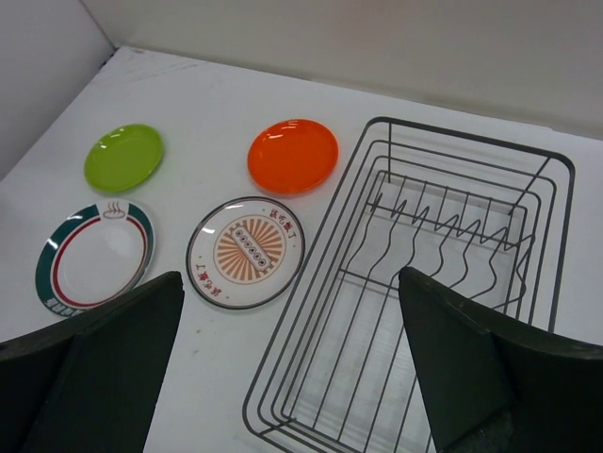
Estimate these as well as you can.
Prompt: Give your best guess for how wide the orange plate at (x=292, y=156) is.
Response: The real width of the orange plate at (x=292, y=156) is roughly 14.9 centimeters.

Prompt: Tell me the distance between the camera and the lime green plate at (x=124, y=158).
Response: In this image, the depth of the lime green plate at (x=124, y=158) is roughly 68.4 centimeters.

Prompt: Estimate depth: the dish rack.
Response: The distance from the camera to the dish rack comes out to 53.7 centimeters.

Prompt: If I drew a straight line from the orange plate at (x=292, y=156) to the dish rack at (x=465, y=208), how long would it be?
Response: A straight line from the orange plate at (x=292, y=156) to the dish rack at (x=465, y=208) would be 28.3 centimeters long.

